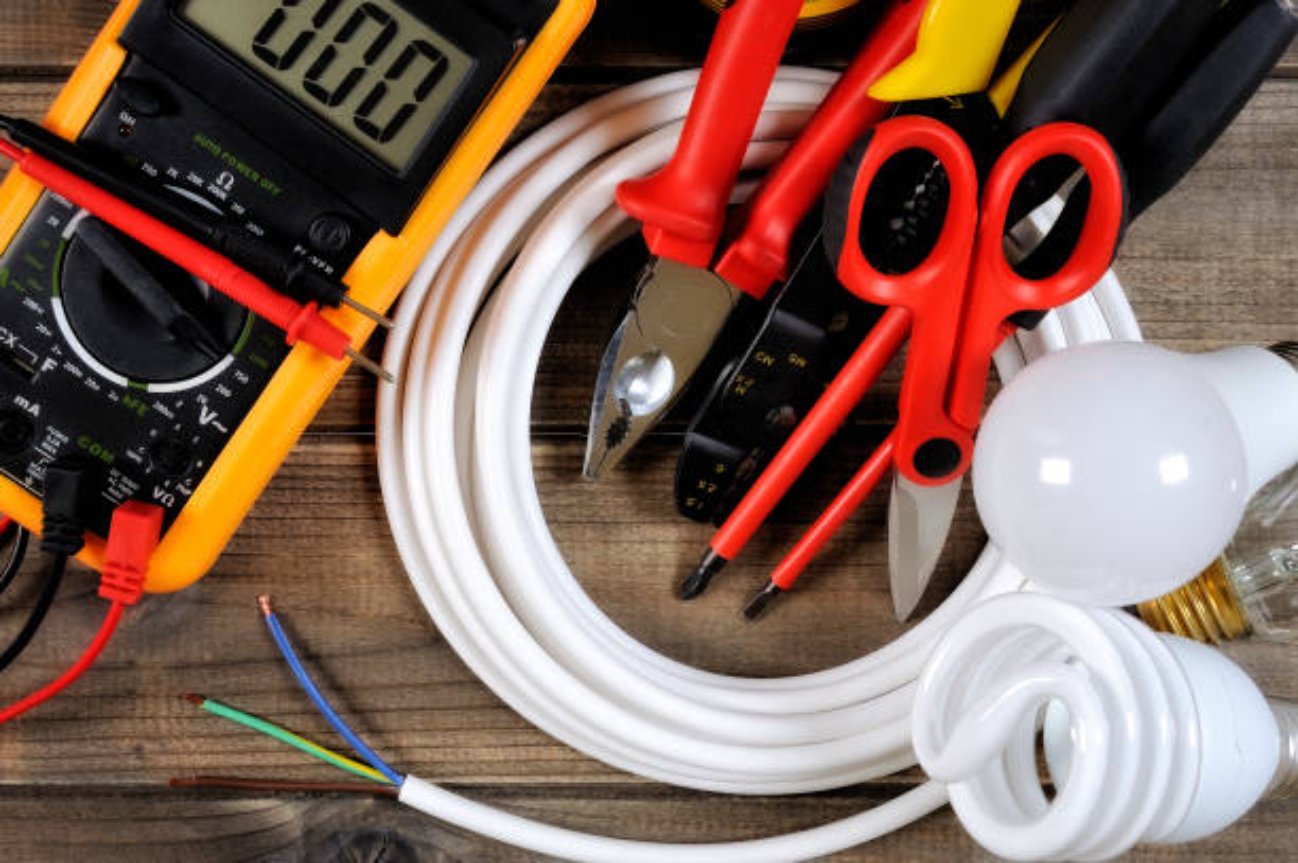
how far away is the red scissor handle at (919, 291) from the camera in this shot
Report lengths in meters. 0.401 meters from the camera.
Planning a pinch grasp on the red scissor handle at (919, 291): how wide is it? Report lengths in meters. roughly 0.026 meters
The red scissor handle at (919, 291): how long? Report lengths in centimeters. About 8.0 centimeters, I think.
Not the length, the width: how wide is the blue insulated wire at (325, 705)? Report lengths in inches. My estimate is 0.1 inches.
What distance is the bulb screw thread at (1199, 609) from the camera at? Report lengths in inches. The camera is 17.5 inches from the bulb screw thread at (1199, 609).
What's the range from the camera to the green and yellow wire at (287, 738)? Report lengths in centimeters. Its depth is about 44.9 centimeters.
